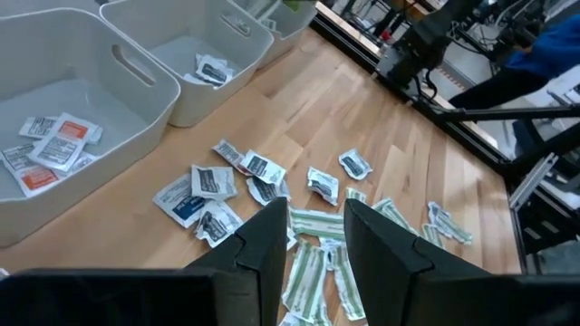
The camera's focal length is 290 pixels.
In the approach direction, what's the distance between the fingertips and the strip @ (303, 293)? Roughly is fine. -> ~15 centimeters
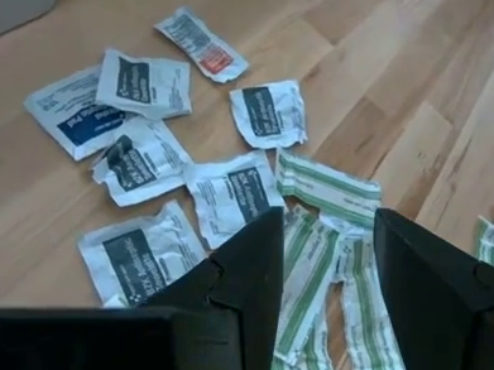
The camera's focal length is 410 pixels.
In the approach direction, what's the distance between the fingertips and the small white sachet @ (268, 105)? Roughly is fine. -> ~18 centimeters
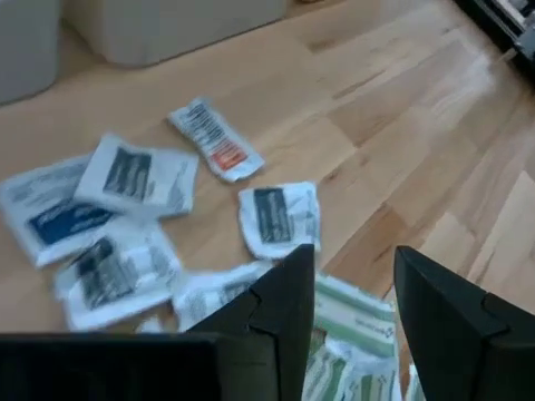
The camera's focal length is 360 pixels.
In the approach direction, what's the distance between the fingertips and the small white sachet @ (137, 179)? Roughly is fine. -> ~9 centimeters
